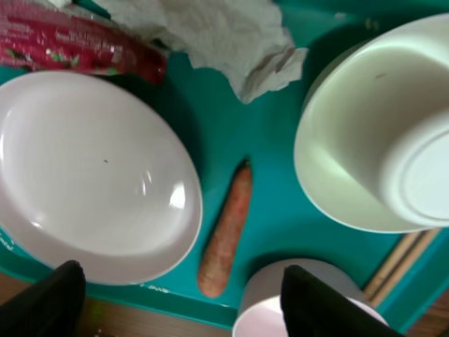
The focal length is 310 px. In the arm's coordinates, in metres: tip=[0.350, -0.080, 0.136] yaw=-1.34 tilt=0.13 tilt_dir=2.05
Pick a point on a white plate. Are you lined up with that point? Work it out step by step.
White plate: at (84, 171)
Going straight down, the gripper lands at: (208, 125)
Offset right in the picture ≈ -0.097 m
Offset up in the picture ≈ -0.043 m
Picture right, in the arm's axes = (cos(yaw), sin(yaw)) = (cos(-1.34), sin(-1.34)) = (0.229, -0.973)
Picture up, in the arm's axes = (-sin(yaw), cos(yaw)) = (0.973, 0.229)
Move = offset right × picture right + offset up × picture up = -0.097 × (0.229, -0.973) + (-0.043) × (0.973, 0.229) = (-0.064, 0.085) m
Target = tip + move = (0.350, -0.080) + (-0.064, 0.085) = (0.286, 0.005) m
Distance to move = √((-0.064)² + 0.085²) = 0.106 m
Lined up (within 0.02 m)? 0.106 ≥ 0.02, so no
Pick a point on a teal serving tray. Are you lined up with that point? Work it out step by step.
Teal serving tray: at (227, 130)
Going straight down, the gripper lands at: (208, 125)
Offset right in the picture ≈ 0.014 m
Offset up in the picture ≈ -0.002 m
Picture right, in the arm's axes = (cos(yaw), sin(yaw)) = (cos(-1.34), sin(-1.34)) = (0.229, -0.973)
Picture up, in the arm's axes = (-sin(yaw), cos(yaw)) = (0.973, 0.229)
Move = offset right × picture right + offset up × picture up = 0.014 × (0.229, -0.973) + (-0.002) × (0.973, 0.229) = (0.001, -0.014) m
Target = tip + move = (0.350, -0.080) + (0.001, -0.014) = (0.351, -0.094) m
Distance to move = √(0.001² + (-0.014)²) = 0.014 m
Lined up (within 0.02 m)? 0.014 < 0.02, so yes
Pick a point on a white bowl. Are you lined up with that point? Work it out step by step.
White bowl: at (259, 322)
Going straight down, the gripper lands at: (208, 125)
Offset right in the picture ≈ 0.058 m
Offset up in the picture ≈ -0.187 m
Picture right, in the arm's axes = (cos(yaw), sin(yaw)) = (cos(-1.34), sin(-1.34)) = (0.229, -0.973)
Picture up, in the arm's axes = (-sin(yaw), cos(yaw)) = (0.973, 0.229)
Move = offset right × picture right + offset up × picture up = 0.058 × (0.229, -0.973) + (-0.187) × (0.973, 0.229) = (-0.169, -0.099) m
Target = tip + move = (0.350, -0.080) + (-0.169, -0.099) = (0.181, -0.179) m
Distance to move = √((-0.169)² + (-0.099)²) = 0.196 m
Lined up (within 0.02 m)? 0.196 ≥ 0.02, so no
